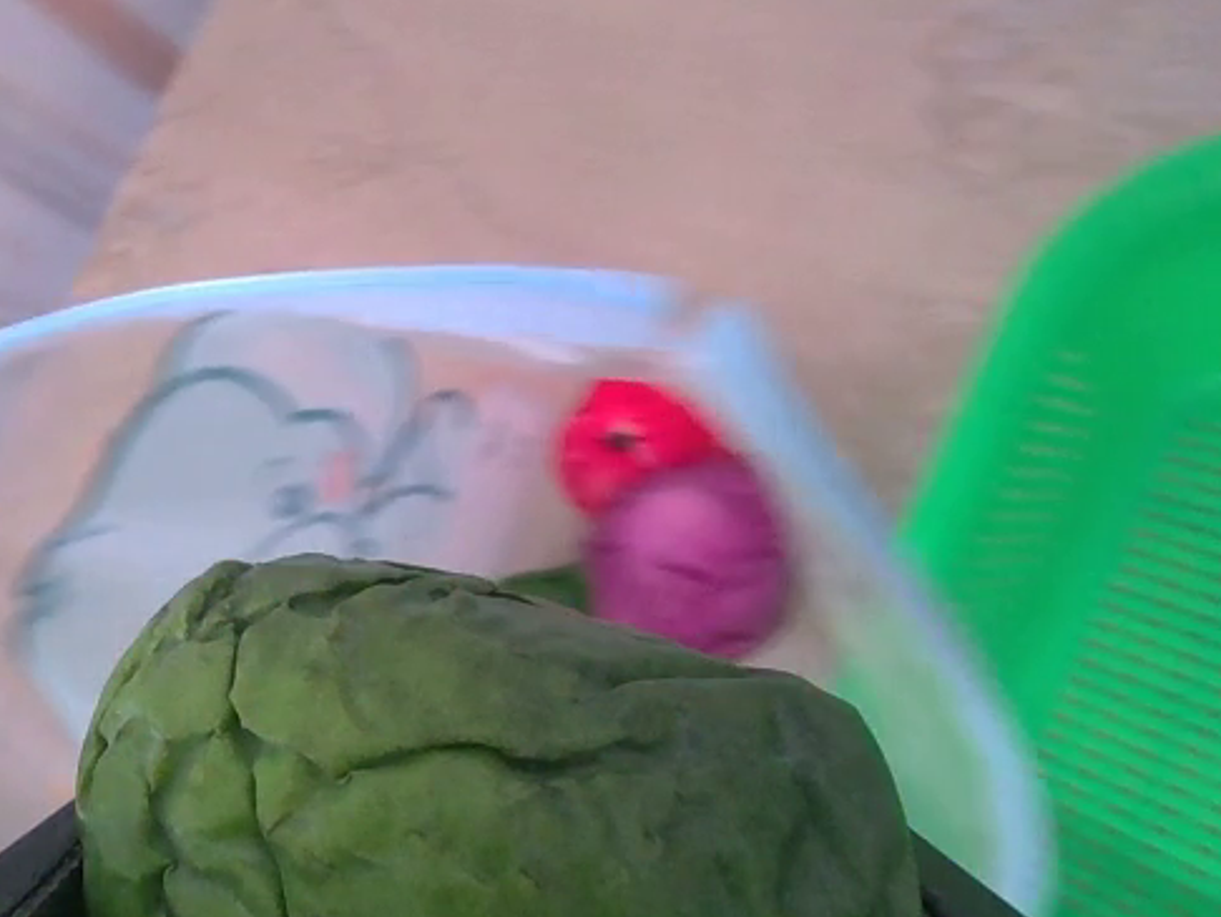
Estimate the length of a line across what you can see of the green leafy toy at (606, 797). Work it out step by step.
Physical span ≈ 6.4 cm
Edges: (79, 797), (898, 797)
Apparent span = 898 - 79 = 819 px
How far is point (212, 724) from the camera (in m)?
0.077
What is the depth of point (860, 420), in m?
0.378
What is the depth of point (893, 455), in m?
0.369
